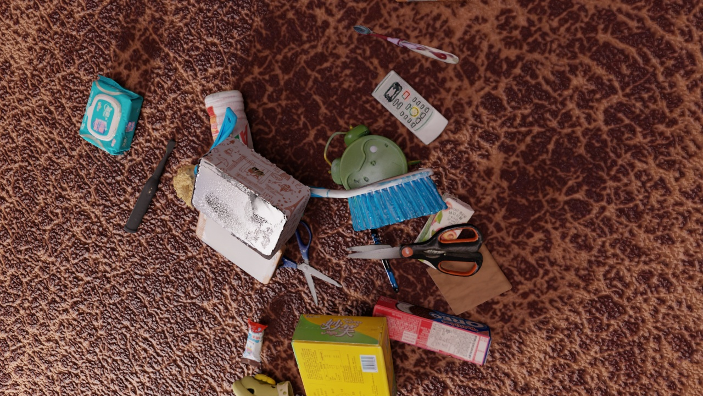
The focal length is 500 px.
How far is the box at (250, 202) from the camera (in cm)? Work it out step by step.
Opposite edges: (197, 168), (293, 233)
Real span across the view ≈ 20.3 cm
Apparent span = √((293 − 197)² + (233 − 168)²) = 116 px
Distance = focal length × real span / apparent span = 500 × 20.3 / 116 = 87.5 cm
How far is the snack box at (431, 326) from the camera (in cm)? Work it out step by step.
Opposite edges: (373, 311), (489, 346)
Real span across the view ≈ 21.7 cm
Apparent span = √((489 − 373)² + (346 − 311)²) = 121 px
Distance = focal length × real span / apparent span = 500 × 21.7 / 121 = 89.7 cm
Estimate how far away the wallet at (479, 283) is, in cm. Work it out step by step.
Opposite edges: (441, 292), (497, 264)
Real span across the view ≈ 11.1 cm
Apparent span = √((497 − 441)² + (292 − 264)²) = 63 px
Distance = focal length × real span / apparent span = 500 × 11.1 / 63 = 88.1 cm
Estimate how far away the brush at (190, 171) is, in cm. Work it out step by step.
Opposite edges: (229, 107), (181, 200)
Real span across the view ≈ 18.6 cm
Apparent span = √((229 − 181)² + (200 − 107)²) = 105 px
Distance = focal length × real span / apparent span = 500 × 18.6 / 105 = 88.6 cm
